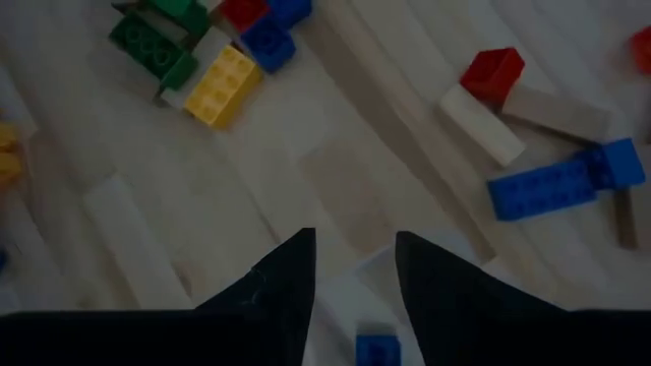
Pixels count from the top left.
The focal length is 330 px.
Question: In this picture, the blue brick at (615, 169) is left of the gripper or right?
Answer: right

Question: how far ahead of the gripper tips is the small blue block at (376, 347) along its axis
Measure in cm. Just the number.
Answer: 9.6

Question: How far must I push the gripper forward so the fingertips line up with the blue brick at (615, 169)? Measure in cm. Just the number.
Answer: 11.8

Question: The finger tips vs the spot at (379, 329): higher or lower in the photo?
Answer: higher

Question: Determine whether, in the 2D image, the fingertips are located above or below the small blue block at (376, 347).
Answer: above

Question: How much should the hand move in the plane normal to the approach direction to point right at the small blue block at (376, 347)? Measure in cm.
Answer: right 2.6; down 14.8

